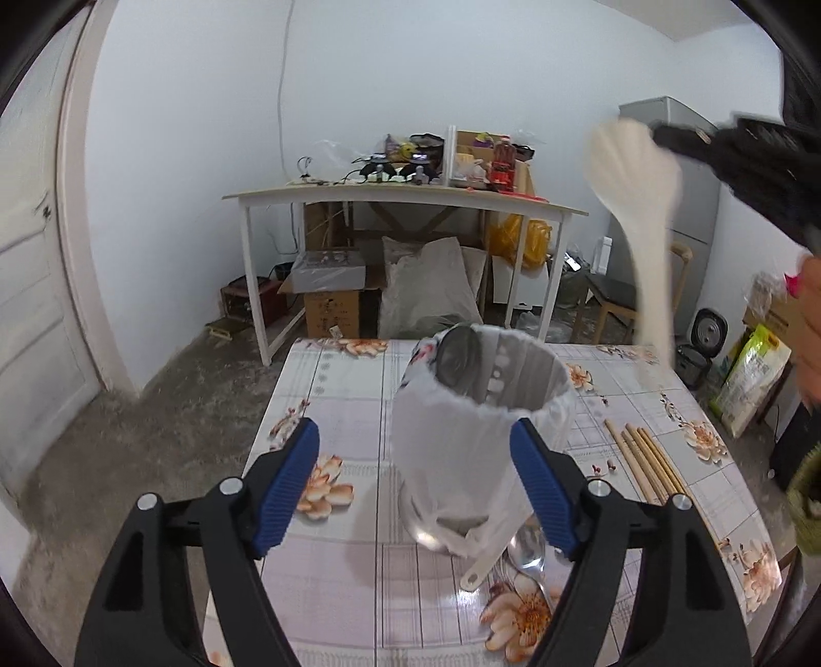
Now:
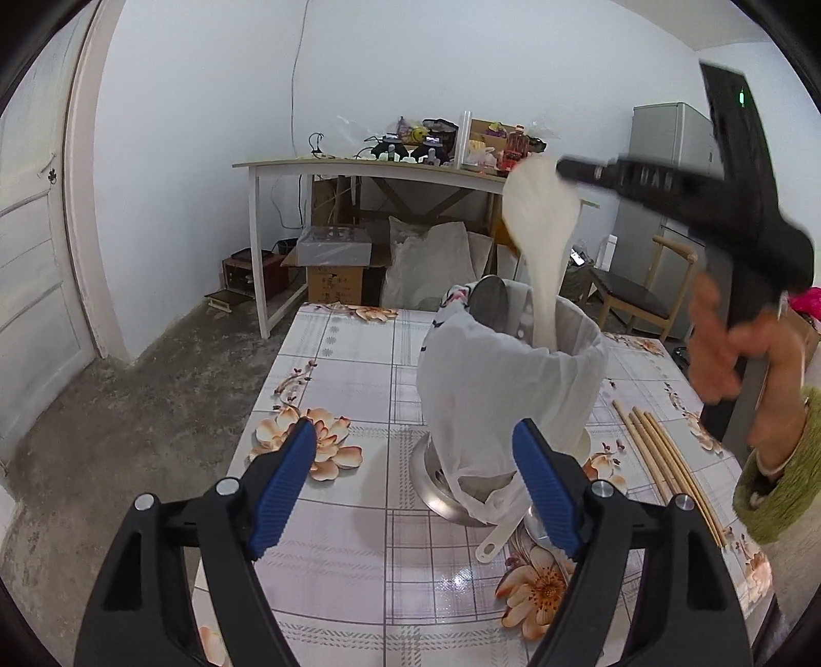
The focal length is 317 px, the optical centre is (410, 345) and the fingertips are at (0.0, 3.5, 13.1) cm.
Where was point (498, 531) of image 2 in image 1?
[480, 562]
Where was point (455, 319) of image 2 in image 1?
[417, 382]
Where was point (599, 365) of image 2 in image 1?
[560, 418]
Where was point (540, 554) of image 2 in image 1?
[524, 581]
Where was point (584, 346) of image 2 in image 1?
[553, 392]
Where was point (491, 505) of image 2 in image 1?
[472, 539]
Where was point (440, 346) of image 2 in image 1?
[405, 409]
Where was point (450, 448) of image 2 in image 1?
[426, 492]
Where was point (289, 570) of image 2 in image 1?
[289, 601]
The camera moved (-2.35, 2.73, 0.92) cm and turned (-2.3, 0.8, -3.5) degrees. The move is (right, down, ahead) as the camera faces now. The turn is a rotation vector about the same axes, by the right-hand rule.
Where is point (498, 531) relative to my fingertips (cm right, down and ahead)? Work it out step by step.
Match in image 1: (480, 562)
Lens distortion: too large to triangulate
Depth ~ 20.8 cm
Right of the camera ~ 6.8 cm
Down from the camera ~ 14.4 cm
From the fingertips = (right, down, depth) - fingertips = (6.8, 14.4, 20.8) - (0.0, 3.5, 13.1) = (6.8, 10.9, 7.7) cm
Between the fingers? no
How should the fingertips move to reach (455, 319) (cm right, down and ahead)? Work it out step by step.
Match in image 1: (417, 382)
Lens distortion: small
Corrected for the turn = (417, 382) rotated by (2.3, -0.8, 3.5) degrees = (411, 369)
Parallax in y = 369 - 319 = 50 px
Pixels from centre = 369 - 345 = 24 px
Depth = (focal length * move down - pixels from centre * move ahead) / parallax = (317 * 2.73 - 24 * 0.92) / 50 = (865.41 - 22.08) / 50 = 843.33 / 50 = 16.9 cm
Right of the camera = (x - centre x) * depth / focal length = (455 - 410) * 16.9 / 317 = 2.4 cm
Down from the camera = (y - centre y) * depth / focal length = (319 - 345) * 16.9 / 317 = -1.4 cm
From the fingertips = (right, down, depth) - fingertips = (2.4, -1.4, 16.9) - (0.0, 3.5, 13.1) = (2.4, -4.9, 3.8) cm
Between the fingers? no
